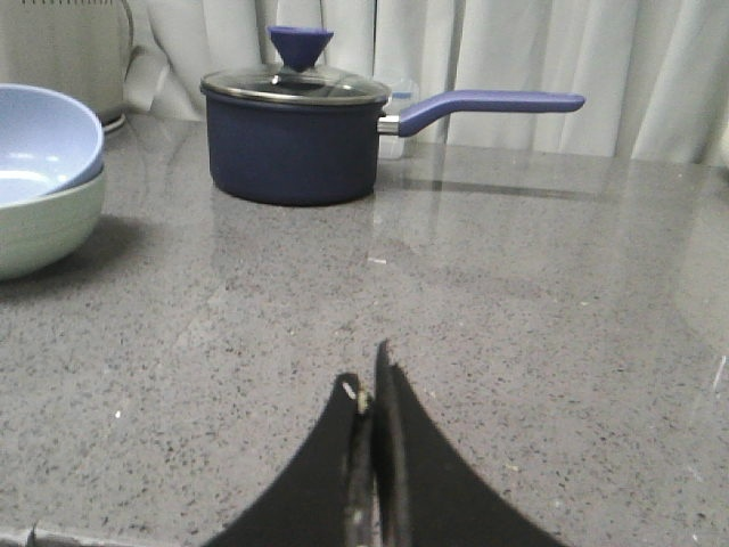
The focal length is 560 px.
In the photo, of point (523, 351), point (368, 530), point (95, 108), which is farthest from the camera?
point (95, 108)

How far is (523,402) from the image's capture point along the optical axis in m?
0.258

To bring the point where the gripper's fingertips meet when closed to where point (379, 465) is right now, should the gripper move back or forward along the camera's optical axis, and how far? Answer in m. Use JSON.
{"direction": "back", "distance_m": 0.023}

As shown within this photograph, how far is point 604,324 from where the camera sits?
0.330 m

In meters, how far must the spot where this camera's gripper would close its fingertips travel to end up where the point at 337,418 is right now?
0.026

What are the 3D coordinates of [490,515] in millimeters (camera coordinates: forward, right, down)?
(66, 15, 30)

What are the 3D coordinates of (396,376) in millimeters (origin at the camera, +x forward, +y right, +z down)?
(109, 7, 23)

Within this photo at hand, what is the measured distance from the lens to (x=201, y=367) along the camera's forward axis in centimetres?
26.8

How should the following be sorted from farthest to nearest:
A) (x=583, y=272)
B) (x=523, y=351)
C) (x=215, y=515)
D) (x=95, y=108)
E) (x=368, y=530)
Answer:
(x=95, y=108) → (x=583, y=272) → (x=523, y=351) → (x=215, y=515) → (x=368, y=530)

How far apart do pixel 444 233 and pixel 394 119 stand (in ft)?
0.401

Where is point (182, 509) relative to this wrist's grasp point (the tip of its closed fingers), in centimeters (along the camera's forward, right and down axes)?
(7.9, -6.4, 5.4)

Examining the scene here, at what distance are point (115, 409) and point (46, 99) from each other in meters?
0.238

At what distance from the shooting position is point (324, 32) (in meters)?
0.476

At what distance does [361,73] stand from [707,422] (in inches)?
22.79

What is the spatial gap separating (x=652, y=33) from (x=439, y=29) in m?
0.246

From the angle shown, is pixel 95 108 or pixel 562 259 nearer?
pixel 562 259

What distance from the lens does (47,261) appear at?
32.9cm

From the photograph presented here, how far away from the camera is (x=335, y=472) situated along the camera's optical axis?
77 millimetres

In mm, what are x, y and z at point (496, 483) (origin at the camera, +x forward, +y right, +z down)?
(214, 51, 85)

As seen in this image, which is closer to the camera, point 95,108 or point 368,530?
point 368,530

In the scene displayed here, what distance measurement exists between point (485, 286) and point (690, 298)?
134 millimetres

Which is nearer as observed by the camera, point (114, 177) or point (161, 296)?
point (161, 296)

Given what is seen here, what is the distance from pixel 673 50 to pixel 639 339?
48.2 centimetres

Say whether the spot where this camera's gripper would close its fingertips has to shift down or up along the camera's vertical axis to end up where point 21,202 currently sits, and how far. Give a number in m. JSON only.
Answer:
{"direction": "up", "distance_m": 0.062}

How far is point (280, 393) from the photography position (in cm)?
25.4

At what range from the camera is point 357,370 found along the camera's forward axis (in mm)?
273

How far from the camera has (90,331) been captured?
11.50 inches
